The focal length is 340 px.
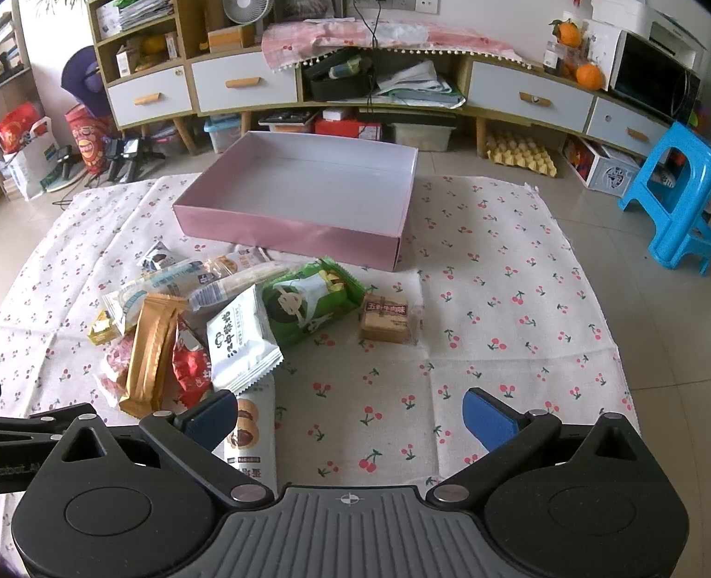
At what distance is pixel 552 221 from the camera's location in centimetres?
38.2

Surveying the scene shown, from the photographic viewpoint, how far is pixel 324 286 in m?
0.268

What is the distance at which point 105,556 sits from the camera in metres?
0.029

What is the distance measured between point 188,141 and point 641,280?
5.338ft

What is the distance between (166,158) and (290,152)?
1050 millimetres

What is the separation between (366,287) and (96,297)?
0.297 meters

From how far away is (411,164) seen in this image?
16.89 inches

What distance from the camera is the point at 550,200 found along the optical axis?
1.003m

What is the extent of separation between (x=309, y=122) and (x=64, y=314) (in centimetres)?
98.4

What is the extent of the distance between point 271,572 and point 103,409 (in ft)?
0.931

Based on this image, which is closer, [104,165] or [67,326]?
[67,326]

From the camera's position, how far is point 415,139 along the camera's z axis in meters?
1.112

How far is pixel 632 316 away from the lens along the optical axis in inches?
27.51

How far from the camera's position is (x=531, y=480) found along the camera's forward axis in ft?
0.174

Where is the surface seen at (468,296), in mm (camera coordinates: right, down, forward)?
(106, 7, 313)

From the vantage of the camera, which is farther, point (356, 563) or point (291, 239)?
point (291, 239)

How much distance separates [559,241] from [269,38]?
1018 mm

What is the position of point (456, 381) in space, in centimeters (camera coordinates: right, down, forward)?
(7.9, 7.1, 25.5)

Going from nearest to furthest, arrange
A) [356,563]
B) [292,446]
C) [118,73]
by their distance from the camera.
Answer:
1. [356,563]
2. [292,446]
3. [118,73]

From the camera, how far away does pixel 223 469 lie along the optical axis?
0.061m

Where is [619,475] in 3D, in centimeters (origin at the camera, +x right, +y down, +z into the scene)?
(5.5, 3.7, 4.8)

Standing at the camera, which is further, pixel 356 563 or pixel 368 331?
pixel 368 331

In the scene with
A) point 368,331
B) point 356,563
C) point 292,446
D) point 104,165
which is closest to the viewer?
point 356,563
